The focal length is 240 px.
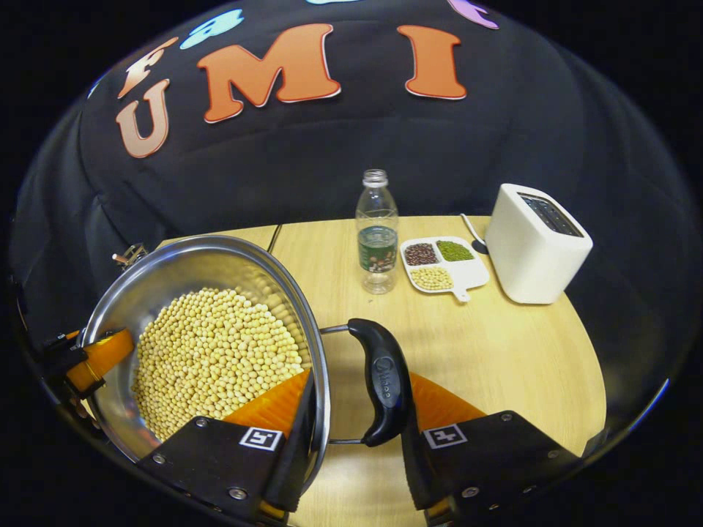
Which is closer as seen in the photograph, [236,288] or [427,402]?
[427,402]

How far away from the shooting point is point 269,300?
0.617 feet

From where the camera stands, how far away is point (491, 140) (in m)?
0.347

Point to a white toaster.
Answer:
(535, 245)

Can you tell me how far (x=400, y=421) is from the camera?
0.084m

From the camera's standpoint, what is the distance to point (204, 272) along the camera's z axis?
0.200m

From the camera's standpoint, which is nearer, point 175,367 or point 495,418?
point 495,418

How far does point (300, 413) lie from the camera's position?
0.081m

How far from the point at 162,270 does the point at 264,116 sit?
1.210ft

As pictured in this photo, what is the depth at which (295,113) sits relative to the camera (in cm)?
34.4

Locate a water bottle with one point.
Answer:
(376, 233)

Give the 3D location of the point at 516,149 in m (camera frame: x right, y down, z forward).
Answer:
(0.351, -0.278, 0.348)

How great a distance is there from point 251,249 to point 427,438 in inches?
6.72

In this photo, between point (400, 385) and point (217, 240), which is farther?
point (217, 240)

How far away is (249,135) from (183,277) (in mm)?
359

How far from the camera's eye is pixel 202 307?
193 mm

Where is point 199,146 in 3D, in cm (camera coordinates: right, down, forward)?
(-33.9, -30.3, 38.0)

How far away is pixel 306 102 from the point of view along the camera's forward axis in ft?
1.080

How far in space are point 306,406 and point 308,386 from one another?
1.5 cm
